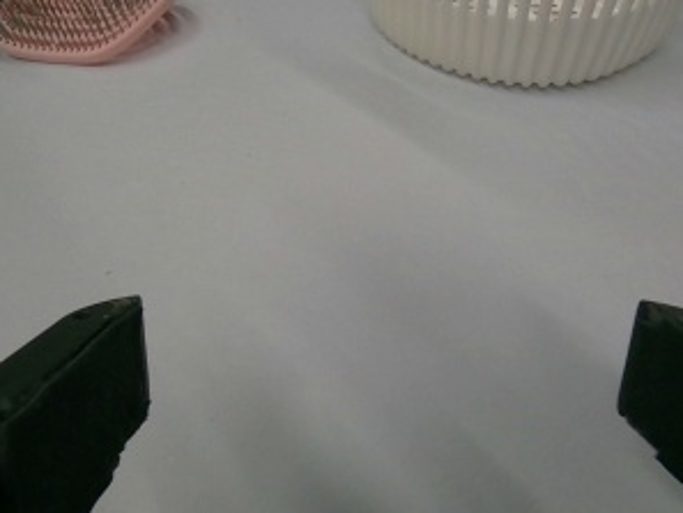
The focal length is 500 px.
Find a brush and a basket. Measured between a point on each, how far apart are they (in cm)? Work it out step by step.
Brush: at (77, 24), depth ≈ 27.6 cm
Basket: at (523, 40), depth ≈ 19.8 cm
Offset across the image ≈ 22.3 cm
Depth offset = 27.6 − 19.8 = 7.8 cm
Total distance = √(offset across the image² + depth offset²) = √(22.3² + 7.8²) = 23.6 cm
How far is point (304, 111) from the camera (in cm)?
22.4
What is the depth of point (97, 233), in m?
0.192
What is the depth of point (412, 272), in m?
0.164
